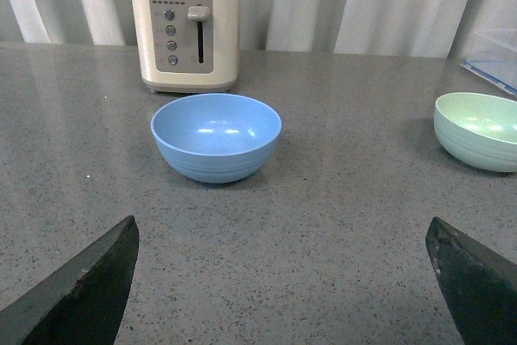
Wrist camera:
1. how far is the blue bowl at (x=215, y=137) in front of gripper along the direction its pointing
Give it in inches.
11.8 inches
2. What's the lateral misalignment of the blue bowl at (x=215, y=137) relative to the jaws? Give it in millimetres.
Left by 47 millimetres
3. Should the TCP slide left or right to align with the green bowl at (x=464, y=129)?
Right
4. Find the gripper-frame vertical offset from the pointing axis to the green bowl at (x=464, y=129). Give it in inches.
Down by 3.5 inches
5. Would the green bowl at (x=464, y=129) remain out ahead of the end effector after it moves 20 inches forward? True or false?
False
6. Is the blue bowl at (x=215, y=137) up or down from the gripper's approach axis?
Down
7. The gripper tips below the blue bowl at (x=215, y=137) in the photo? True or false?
True
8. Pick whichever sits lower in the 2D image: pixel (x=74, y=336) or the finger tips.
Pixel (x=74, y=336)
